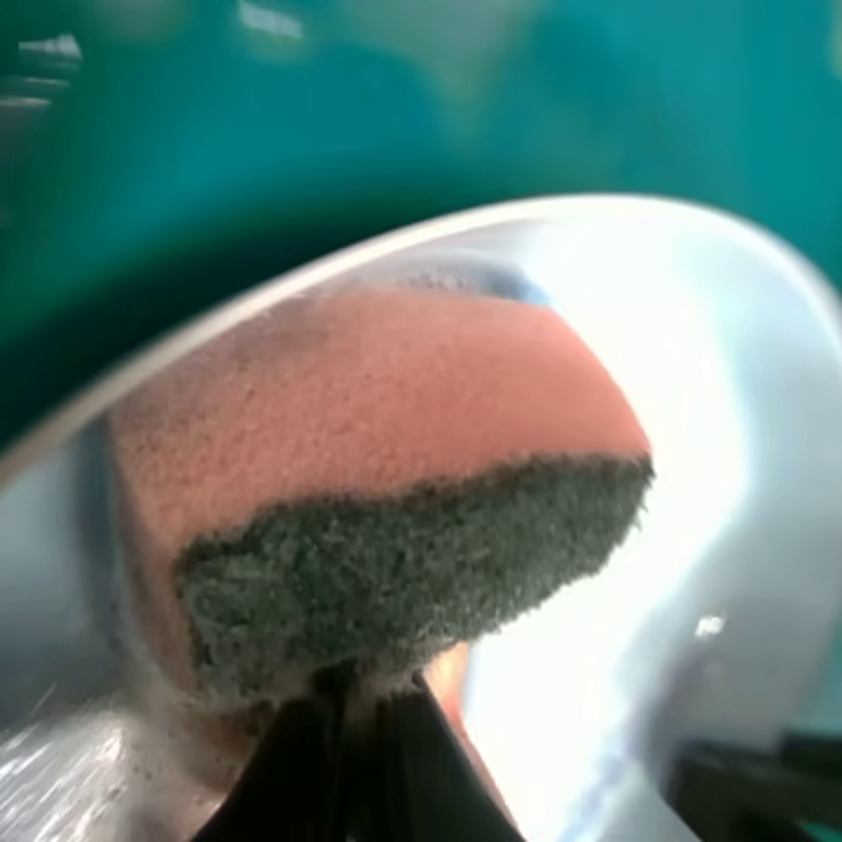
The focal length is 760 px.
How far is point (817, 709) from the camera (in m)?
0.23
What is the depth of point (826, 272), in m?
0.15
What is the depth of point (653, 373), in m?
0.13
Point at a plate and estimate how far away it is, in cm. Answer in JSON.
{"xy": [740, 468], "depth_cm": 15.0}
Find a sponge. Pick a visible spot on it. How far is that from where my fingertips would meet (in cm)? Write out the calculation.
Where the fingertips would meet: pixel (350, 693), depth ≈ 9.5 cm
Sponge: pixel (380, 506), depth ≈ 8.7 cm
Ahead = object depth − fingertip depth = 8.7 − 9.5 = -0.8 cm
Right of the fingertips ≈ 0.3 cm
Down from the fingertips ≈ -2.4 cm
Straight-line distance = √(ahead² + right² + down²) = √((-0.8)² + 0.3² + (-2.4)²) = 2.5 cm
